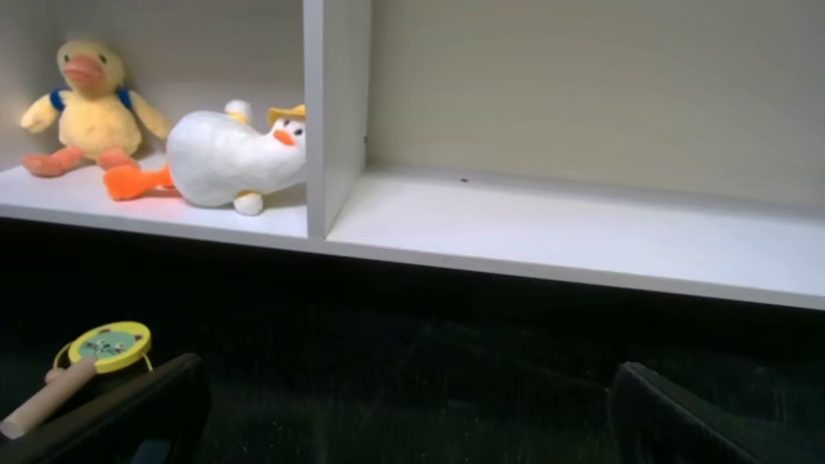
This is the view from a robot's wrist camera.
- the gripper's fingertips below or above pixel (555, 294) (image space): below
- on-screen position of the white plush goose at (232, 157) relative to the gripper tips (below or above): above
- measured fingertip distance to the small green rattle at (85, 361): 29 centimeters
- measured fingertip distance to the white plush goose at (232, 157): 26 centimeters
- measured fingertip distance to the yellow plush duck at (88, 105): 43 centimeters
